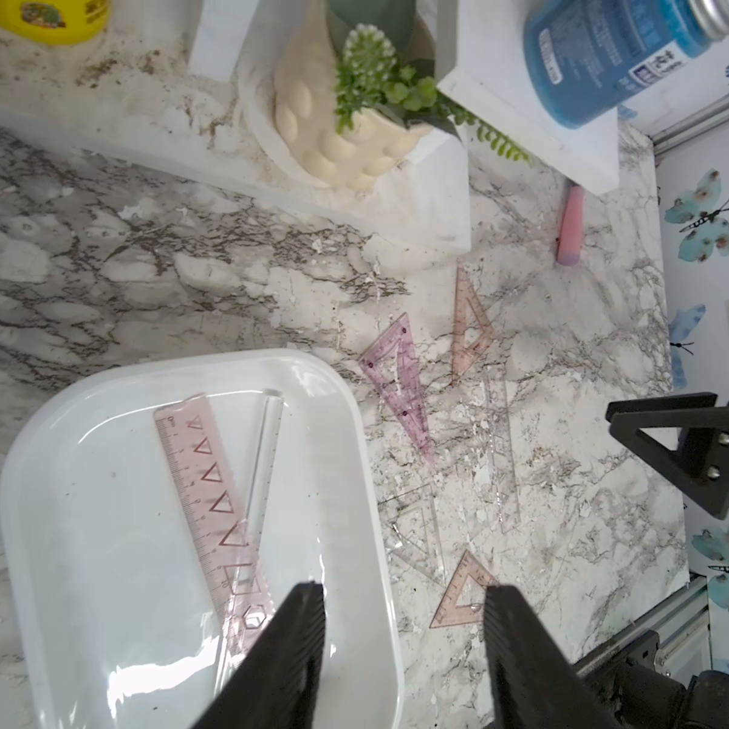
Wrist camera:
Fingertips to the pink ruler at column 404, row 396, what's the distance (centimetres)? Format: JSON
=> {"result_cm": 26.2}
